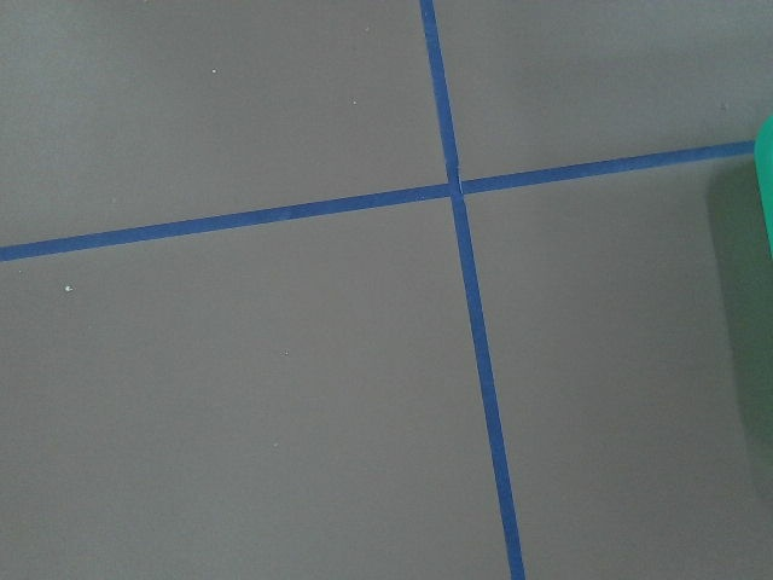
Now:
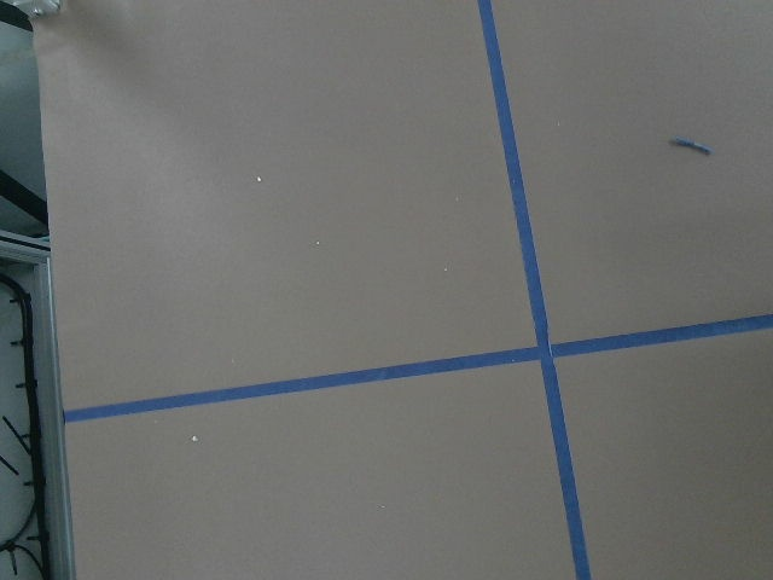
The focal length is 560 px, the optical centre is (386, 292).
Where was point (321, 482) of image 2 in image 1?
[218, 331]
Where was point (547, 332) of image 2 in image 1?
[458, 169]
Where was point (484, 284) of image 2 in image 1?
[395, 119]
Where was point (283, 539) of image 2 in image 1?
[174, 394]
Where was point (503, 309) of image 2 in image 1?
[414, 146]
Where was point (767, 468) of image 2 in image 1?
[662, 297]
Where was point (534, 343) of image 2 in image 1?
[445, 180]
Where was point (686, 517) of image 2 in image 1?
[589, 347]
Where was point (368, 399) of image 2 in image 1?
[271, 240]
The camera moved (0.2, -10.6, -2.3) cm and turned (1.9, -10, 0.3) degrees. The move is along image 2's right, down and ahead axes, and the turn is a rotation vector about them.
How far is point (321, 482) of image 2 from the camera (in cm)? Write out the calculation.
Same point in image 1: (218, 331)
Lens distortion: small
Corrected for the turn = (218, 331) rotated by (-1.9, 10, -0.3) degrees = (320, 349)
Shift in y = 349 - 482 = -133 px
Pixels from centre = 349 - 292 = 57 px
Depth = (focal length · move down - pixels from centre · move ahead) / shift = (560 · (-10.6) - 57 · (-2.3)) / (-133) = (-5936 - (-131.1)) / (-133) = -5804.9 / (-133) = 43.6 cm
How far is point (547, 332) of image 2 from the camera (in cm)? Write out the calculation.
Same point in image 1: (458, 169)
Lens distortion: small
Corrected for the turn = (458, 169) rotated by (-1.9, 10, -0.3) degrees = (559, 183)
Shift in y = 183 - 332 = -149 px
Pixels from centre = 183 - 292 = -109 px
Depth = (focal length · move down - pixels from centre · move ahead) / shift = (560 · (-10.6) - (-109) · (-2.3)) / (-149) = (-5936 - 250.7) / (-149) = -6186.7 / (-149) = 41.5 cm
